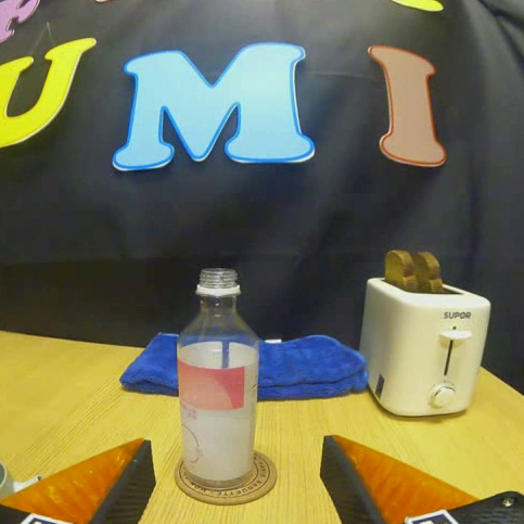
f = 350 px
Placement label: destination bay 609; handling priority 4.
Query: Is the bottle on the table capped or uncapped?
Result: The bottle is uncapped.
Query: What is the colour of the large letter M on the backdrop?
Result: Light blue.
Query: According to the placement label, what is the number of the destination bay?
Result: The destination bay number is 609.
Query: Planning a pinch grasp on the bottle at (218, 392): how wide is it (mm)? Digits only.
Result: 52
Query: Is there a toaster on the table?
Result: Yes, there is.
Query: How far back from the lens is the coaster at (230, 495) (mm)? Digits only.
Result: 229
